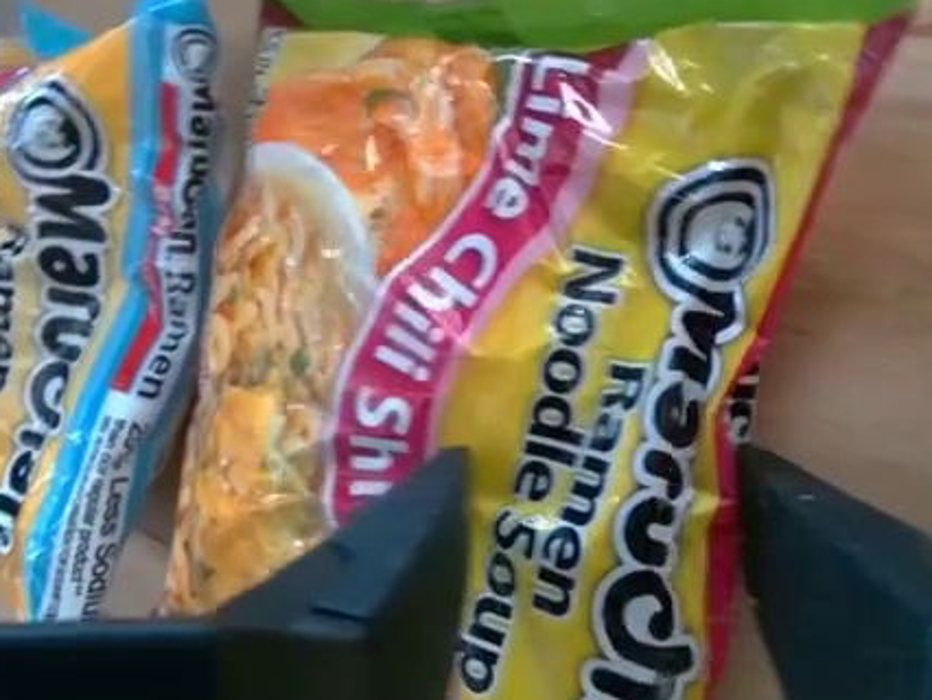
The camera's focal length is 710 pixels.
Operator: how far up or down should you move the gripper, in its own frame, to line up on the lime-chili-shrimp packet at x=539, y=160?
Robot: up: 1.8 inches
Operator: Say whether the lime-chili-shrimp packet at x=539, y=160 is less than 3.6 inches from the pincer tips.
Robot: yes
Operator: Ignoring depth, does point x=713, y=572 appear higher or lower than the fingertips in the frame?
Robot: lower
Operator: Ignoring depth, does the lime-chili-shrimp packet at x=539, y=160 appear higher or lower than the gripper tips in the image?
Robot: higher
